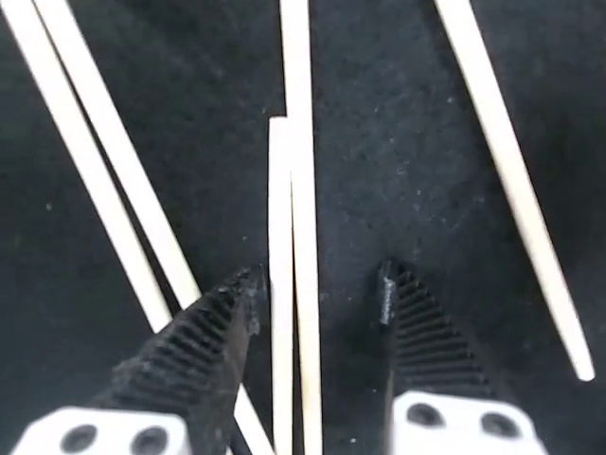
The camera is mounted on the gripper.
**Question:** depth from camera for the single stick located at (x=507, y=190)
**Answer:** about 0.116 meters

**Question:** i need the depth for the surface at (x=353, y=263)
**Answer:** about 0.125 meters

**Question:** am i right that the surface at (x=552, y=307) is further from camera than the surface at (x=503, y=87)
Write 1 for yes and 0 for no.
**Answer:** 1

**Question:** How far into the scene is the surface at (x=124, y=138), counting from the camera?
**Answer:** about 0.112 meters

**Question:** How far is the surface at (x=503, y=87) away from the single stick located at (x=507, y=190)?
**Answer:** about 0.027 meters

